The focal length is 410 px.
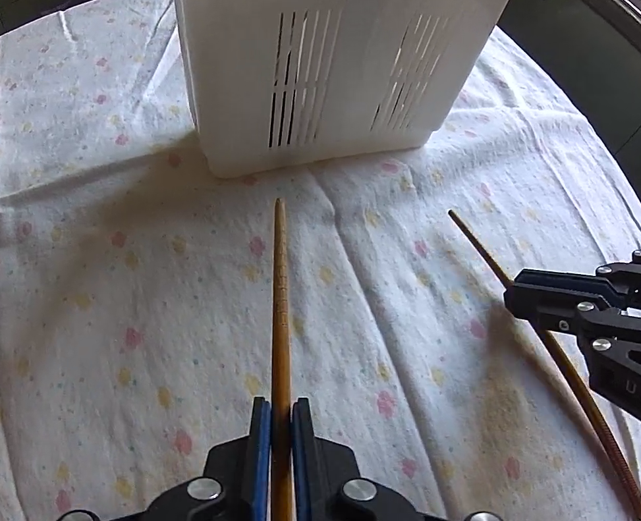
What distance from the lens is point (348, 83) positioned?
6.56 inches

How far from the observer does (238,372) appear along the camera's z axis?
15.9cm

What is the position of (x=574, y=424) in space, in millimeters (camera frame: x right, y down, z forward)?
(139, 81, 173)

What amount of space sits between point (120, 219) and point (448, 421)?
0.181 metres

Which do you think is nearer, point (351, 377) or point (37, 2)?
point (351, 377)

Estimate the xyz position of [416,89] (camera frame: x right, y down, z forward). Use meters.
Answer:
(0.048, -0.084, 0.182)

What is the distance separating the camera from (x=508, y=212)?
226 mm

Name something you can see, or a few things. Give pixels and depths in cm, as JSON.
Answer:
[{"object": "wooden chopstick", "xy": [280, 342], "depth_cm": 13.2}, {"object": "white basket", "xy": [334, 33], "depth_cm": 13.9}]

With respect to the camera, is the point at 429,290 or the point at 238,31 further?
the point at 429,290

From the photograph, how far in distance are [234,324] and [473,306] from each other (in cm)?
11.6

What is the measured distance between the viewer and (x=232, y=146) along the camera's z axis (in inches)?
7.13

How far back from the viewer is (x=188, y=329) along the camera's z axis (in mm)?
164

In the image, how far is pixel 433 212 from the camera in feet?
0.705

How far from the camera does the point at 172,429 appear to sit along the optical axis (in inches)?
5.65

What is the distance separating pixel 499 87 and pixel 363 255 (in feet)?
0.708

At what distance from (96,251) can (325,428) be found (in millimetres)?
133

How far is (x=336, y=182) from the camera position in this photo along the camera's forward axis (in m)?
0.209

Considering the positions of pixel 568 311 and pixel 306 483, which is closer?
pixel 306 483
